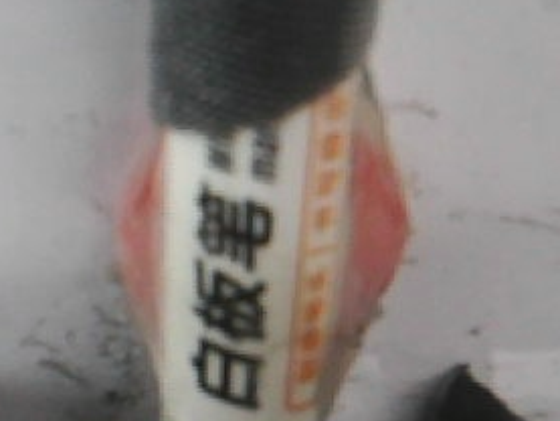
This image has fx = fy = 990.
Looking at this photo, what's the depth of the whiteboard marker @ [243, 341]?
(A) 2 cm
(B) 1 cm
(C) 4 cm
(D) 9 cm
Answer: D
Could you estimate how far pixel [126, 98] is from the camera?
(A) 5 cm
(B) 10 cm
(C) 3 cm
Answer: B
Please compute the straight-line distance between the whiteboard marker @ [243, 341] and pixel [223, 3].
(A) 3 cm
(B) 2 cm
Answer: A
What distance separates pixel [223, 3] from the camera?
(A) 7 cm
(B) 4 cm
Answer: A
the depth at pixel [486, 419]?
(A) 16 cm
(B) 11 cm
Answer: B
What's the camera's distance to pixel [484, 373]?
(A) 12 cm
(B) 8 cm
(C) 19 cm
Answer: A
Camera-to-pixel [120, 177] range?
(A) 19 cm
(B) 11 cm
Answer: B
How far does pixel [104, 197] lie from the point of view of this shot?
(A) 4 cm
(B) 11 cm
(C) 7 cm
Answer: B
